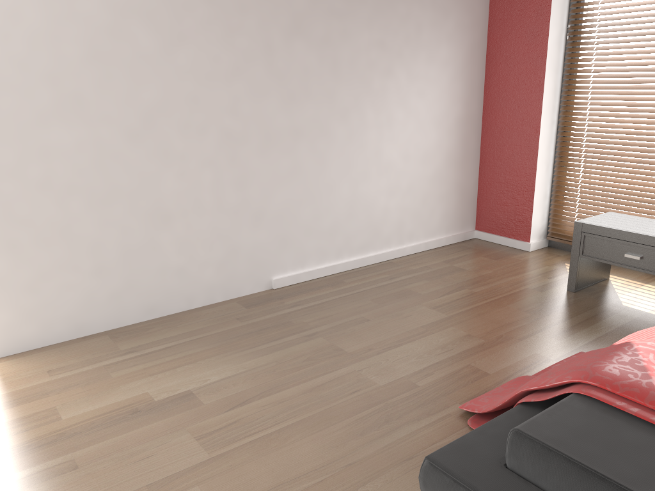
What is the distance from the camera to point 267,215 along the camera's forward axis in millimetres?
3324

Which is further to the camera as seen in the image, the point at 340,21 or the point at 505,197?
the point at 505,197

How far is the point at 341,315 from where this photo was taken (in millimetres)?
3048

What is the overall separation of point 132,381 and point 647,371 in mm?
1921

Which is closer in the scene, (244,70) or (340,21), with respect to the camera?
(244,70)

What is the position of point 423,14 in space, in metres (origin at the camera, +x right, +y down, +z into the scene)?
(0.63, -1.52, 3.72)

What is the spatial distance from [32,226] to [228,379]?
114 centimetres

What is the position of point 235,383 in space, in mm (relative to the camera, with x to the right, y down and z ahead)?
(-382, 577, 2364)

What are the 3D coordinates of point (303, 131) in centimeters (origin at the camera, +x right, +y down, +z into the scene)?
(-14, -67, 335)

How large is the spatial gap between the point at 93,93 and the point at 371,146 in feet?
5.72

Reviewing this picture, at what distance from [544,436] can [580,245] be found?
80.6 inches

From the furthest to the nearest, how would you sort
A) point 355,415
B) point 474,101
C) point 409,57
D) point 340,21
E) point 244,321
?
point 474,101 > point 409,57 > point 340,21 > point 244,321 > point 355,415

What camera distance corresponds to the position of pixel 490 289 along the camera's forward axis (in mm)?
3397

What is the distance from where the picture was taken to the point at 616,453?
55.4 inches

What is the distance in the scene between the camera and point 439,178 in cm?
415

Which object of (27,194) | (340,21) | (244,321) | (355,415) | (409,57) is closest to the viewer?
(355,415)

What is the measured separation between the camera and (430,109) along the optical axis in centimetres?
394

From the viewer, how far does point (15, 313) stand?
8.57 feet

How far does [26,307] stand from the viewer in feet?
8.65

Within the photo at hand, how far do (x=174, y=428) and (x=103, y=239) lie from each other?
3.75ft

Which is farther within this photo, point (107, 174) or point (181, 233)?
point (181, 233)

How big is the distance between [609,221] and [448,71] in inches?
59.6

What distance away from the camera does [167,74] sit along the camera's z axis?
2.80m
